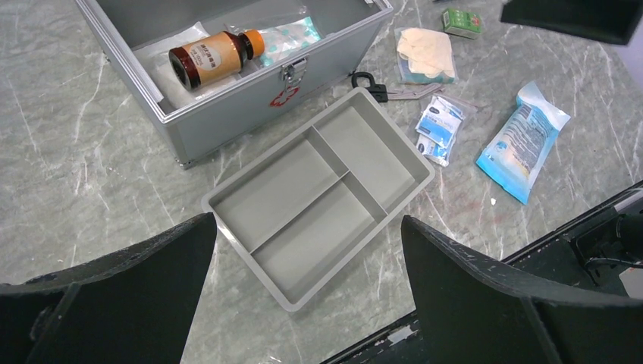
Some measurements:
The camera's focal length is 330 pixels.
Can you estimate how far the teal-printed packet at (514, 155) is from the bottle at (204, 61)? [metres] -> Around 0.426m, point to point.
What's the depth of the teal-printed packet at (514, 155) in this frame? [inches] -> It's roughly 18.3in from the lens.
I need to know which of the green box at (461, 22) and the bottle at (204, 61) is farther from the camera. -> The green box lies farther out.
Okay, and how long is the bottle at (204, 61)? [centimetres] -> I'd put the bottle at (204, 61) at 10.3cm.
